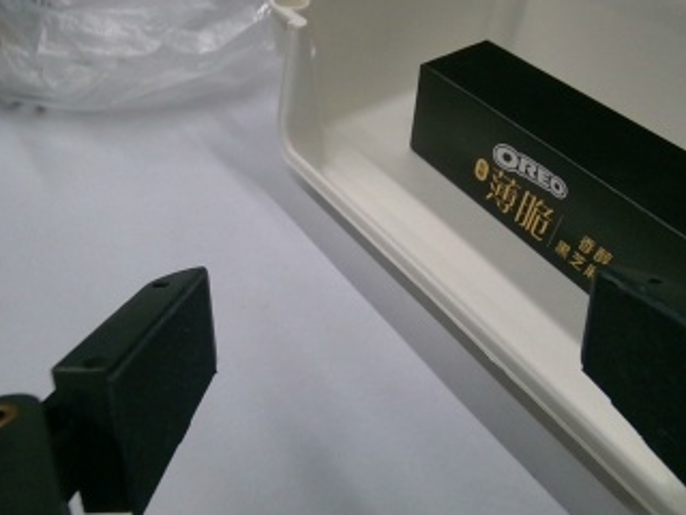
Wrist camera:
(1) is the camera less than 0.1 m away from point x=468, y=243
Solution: no
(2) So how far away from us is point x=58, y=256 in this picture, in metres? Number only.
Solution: 0.22
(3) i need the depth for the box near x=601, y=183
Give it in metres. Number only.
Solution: 0.18
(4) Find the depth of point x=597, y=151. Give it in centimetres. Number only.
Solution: 19
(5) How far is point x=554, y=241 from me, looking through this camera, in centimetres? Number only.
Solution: 21
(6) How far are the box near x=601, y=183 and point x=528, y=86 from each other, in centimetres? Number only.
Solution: 7
